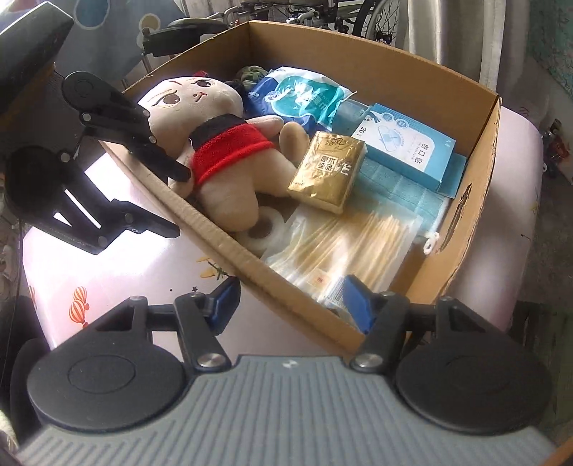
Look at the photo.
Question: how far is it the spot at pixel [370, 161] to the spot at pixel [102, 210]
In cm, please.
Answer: 25.4 centimetres.

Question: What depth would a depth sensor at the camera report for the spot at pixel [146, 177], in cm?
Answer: 17.1 centimetres.

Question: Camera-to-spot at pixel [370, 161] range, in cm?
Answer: 27.6 centimetres.

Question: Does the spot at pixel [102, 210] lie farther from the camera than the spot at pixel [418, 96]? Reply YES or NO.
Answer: NO.

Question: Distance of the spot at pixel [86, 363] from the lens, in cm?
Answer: 4.3 centimetres.

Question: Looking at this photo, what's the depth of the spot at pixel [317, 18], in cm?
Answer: 76.4 centimetres.

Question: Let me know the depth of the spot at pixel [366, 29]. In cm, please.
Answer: 94.1 centimetres.

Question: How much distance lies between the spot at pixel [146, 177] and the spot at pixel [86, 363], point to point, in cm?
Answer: 15.4 centimetres.

